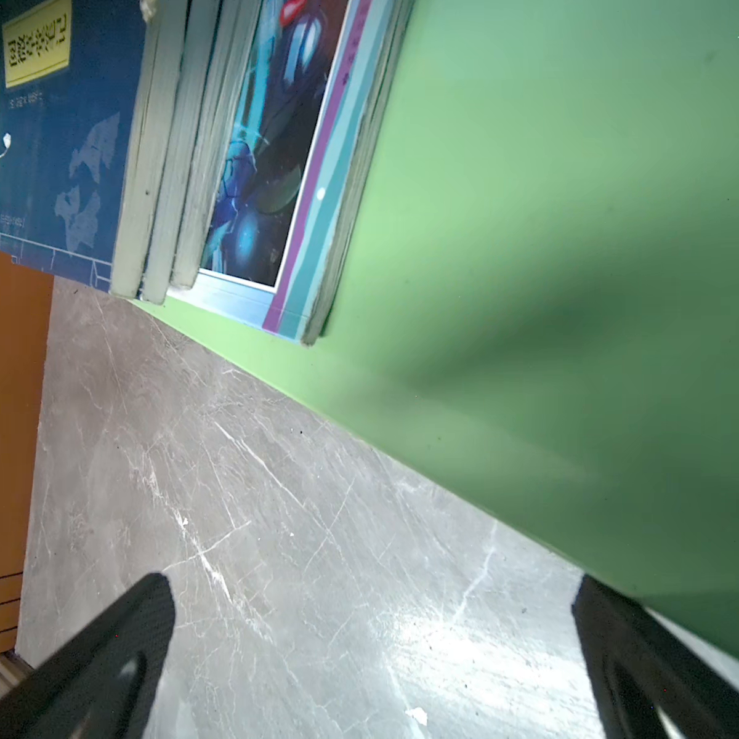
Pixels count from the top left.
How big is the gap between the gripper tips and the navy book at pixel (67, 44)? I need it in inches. 10.4 inches
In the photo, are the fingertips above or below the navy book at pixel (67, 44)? below
